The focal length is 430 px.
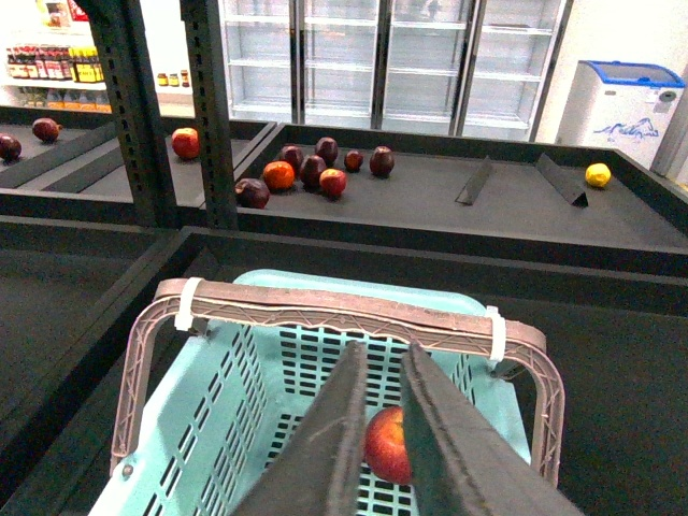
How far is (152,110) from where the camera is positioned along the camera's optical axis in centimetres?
80.6

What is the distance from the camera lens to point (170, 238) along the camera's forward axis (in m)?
0.857

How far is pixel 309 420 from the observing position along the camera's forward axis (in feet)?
0.247

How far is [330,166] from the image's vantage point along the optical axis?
4.610ft

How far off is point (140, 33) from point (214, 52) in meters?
0.157

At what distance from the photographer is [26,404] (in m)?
0.502

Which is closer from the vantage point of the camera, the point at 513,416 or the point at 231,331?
the point at 513,416

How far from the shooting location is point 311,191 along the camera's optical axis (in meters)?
1.244

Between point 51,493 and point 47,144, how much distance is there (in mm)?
1466

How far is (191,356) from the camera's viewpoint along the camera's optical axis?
0.386m

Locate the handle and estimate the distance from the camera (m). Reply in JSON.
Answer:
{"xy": [345, 311], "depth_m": 0.280}

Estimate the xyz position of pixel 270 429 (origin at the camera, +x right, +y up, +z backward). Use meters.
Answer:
(-0.093, -0.213, -0.544)

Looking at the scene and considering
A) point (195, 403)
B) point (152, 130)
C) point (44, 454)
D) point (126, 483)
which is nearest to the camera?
point (126, 483)

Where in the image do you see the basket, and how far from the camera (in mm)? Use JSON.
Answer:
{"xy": [204, 429], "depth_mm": 400}

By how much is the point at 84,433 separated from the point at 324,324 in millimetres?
431

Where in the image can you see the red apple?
[385,445]

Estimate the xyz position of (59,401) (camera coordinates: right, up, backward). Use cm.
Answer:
(-35.3, -17.3, -52.8)

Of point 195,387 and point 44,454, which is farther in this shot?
point 44,454

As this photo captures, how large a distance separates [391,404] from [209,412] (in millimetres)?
225

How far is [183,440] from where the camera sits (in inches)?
14.42
